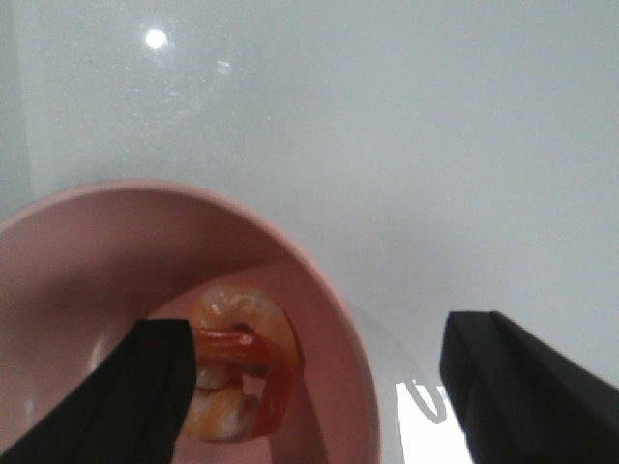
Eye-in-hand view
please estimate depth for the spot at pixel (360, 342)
13.2 cm or so.
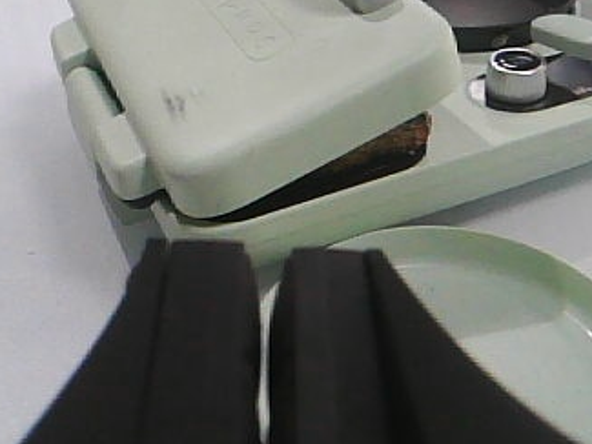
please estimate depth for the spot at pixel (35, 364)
45.6 cm or so.
